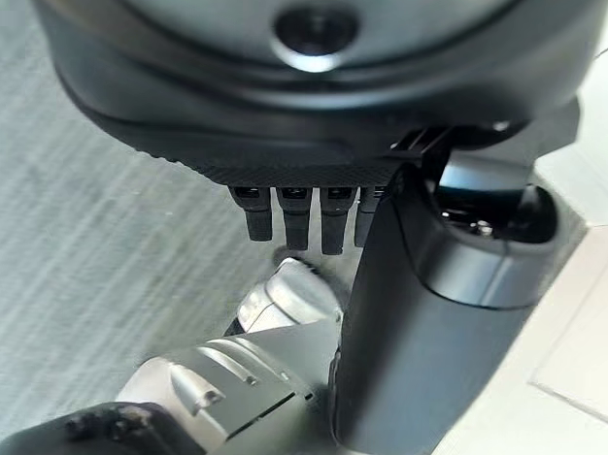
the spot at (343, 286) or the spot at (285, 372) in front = The spot at (285, 372).
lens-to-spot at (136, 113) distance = 0.06 m.
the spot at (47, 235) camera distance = 0.56 m.
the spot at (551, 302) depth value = 0.60 m.
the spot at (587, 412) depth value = 0.43 m.
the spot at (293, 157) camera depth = 0.07 m.
